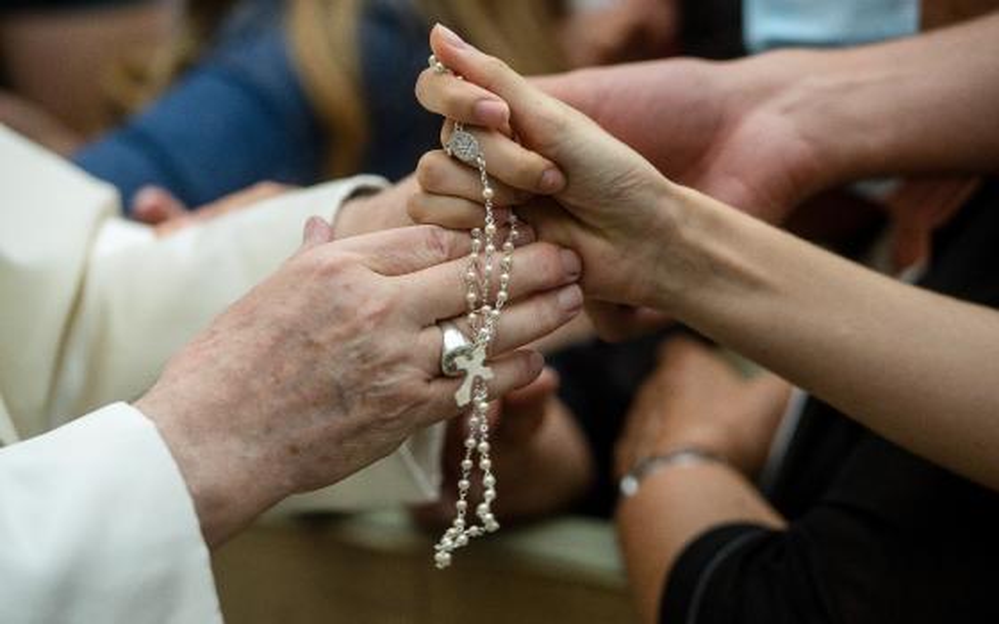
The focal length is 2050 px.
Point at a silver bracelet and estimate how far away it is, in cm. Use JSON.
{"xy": [660, 464], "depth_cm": 106.3}
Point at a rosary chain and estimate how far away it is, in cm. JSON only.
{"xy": [484, 339], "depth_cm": 86.8}
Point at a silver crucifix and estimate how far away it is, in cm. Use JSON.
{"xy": [471, 373], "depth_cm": 86.7}
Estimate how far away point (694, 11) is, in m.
1.387
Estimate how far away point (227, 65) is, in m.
1.378
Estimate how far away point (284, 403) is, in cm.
83.3
